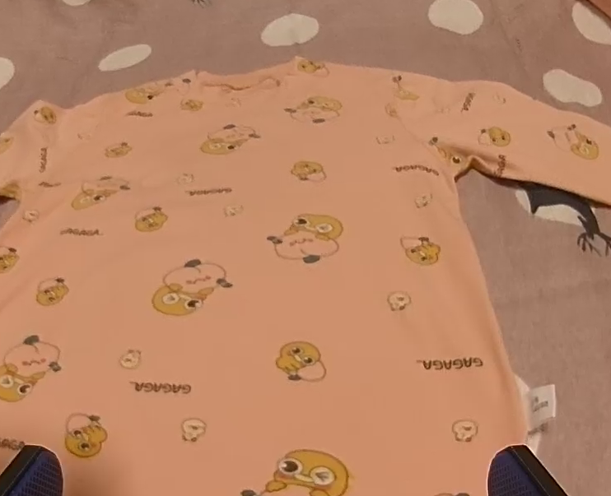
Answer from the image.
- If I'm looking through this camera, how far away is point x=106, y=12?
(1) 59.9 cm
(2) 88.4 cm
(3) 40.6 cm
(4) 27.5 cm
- (1)
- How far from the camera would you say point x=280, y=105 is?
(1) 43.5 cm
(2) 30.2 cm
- (1)
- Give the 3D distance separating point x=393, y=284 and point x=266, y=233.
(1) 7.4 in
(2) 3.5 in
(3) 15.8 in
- (2)
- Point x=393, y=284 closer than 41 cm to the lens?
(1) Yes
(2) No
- (1)
